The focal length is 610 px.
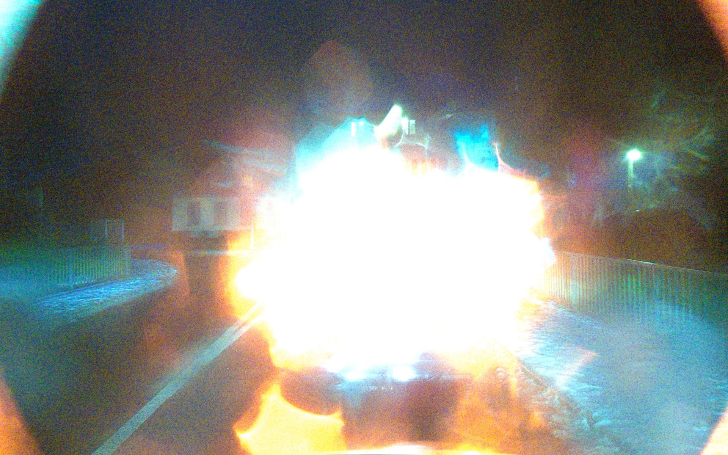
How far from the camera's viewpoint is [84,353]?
7.67 metres

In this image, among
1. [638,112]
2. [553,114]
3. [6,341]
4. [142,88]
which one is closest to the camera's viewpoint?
[6,341]

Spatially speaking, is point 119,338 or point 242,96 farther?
point 242,96

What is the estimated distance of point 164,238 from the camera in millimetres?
60040

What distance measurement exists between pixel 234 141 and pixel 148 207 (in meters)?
13.5

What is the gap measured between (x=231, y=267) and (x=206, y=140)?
24.3 m

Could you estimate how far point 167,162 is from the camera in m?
67.2

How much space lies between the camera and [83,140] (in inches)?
2486

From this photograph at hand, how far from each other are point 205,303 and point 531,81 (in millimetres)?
7934

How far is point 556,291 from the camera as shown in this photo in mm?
11442

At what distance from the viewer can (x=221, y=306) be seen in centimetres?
1184

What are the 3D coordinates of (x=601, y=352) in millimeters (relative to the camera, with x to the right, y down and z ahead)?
(2610, 1381, 6902)

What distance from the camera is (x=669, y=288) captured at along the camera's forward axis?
7151mm

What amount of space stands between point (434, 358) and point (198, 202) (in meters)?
48.4

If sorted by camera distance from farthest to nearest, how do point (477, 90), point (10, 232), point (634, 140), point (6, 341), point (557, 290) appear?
point (477, 90), point (10, 232), point (634, 140), point (557, 290), point (6, 341)

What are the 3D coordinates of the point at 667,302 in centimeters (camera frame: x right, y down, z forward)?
(350, 88, 720)

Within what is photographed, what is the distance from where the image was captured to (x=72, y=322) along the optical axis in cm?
1025

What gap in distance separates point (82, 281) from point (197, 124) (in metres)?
57.1

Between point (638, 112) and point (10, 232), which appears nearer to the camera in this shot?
point (638, 112)

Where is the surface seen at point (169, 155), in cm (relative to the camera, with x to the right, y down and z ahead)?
(-2208, -720, 6730)

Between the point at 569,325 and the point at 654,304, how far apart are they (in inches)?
53.2

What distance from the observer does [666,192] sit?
39.4 ft

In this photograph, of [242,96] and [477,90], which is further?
[242,96]
